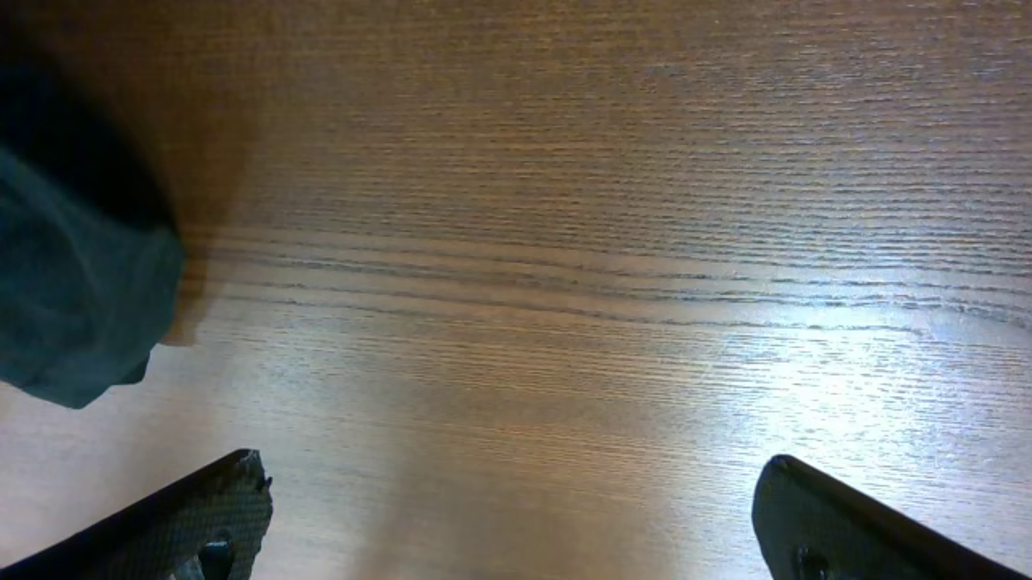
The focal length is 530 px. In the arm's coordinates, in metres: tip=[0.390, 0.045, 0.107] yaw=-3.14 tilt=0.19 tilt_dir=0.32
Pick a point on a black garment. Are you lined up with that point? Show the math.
Black garment: at (91, 248)
Spot straight below the gripper: (568, 237)
Offset right in the image ≈ -0.189 m
Offset up in the image ≈ -0.009 m
Image right, in the arm's axes = (cos(yaw), sin(yaw)) = (cos(-3.14), sin(-3.14)) = (-1.000, -0.002)
Image up, in the arm's axes = (-sin(yaw), cos(yaw)) = (0.002, -1.000)
Move = offset right × image right + offset up × image up = -0.189 × (-1.000, -0.002) + (-0.009) × (0.002, -1.000) = (0.189, 0.009) m
New position = tip + move = (0.390, 0.045) + (0.189, 0.009) = (0.579, 0.054) m
Length of the move = √(0.189² + 0.009²) = 0.189 m
Lined up (within 0.02 m)? 0.189 ≥ 0.02, so no
